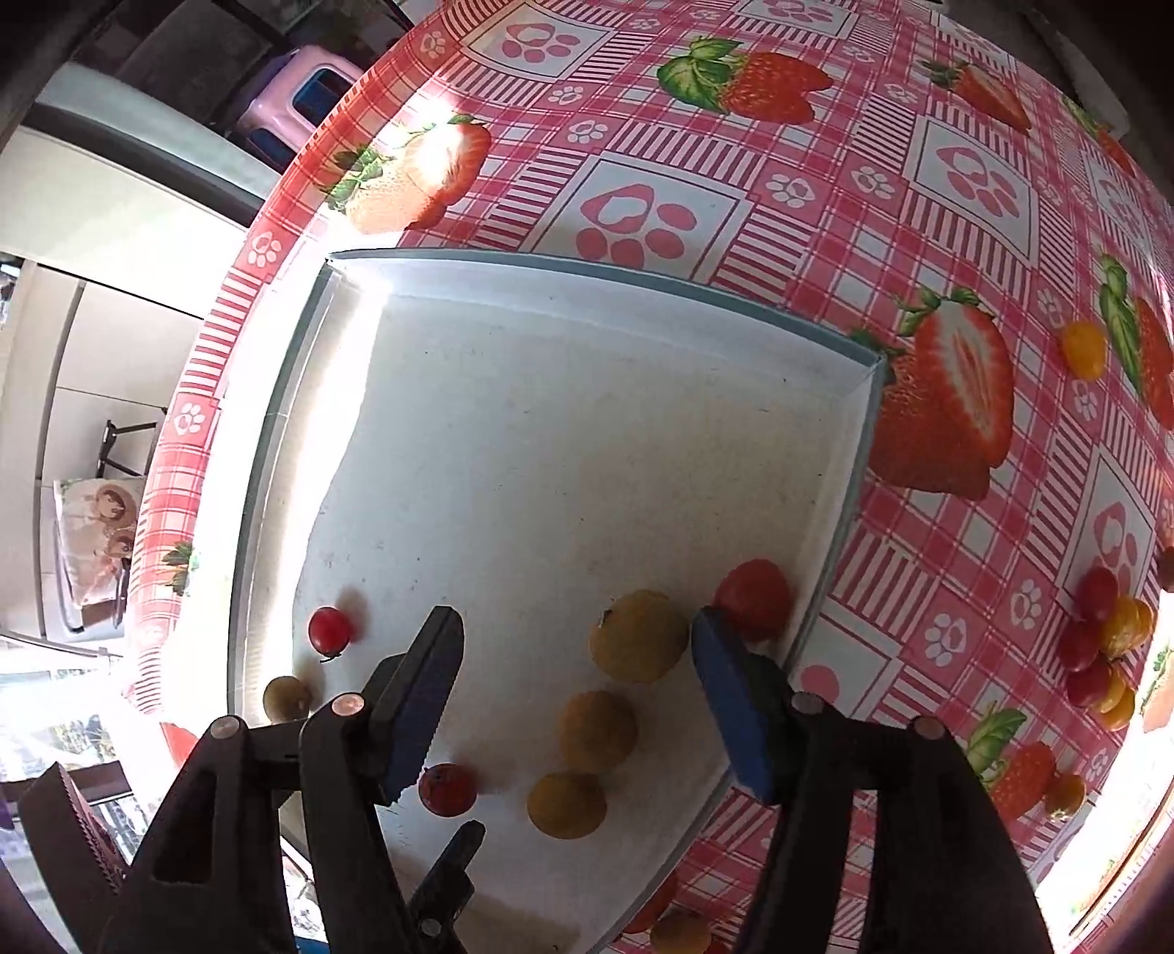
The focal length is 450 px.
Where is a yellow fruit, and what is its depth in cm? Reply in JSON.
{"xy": [637, 635], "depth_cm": 12.4}
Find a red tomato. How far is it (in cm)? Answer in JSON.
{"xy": [754, 598], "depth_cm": 11.5}
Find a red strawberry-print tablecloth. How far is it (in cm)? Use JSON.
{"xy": [807, 184], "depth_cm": 13.0}
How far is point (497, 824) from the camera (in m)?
0.15
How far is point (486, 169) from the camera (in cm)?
17.5
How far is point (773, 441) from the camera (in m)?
0.13
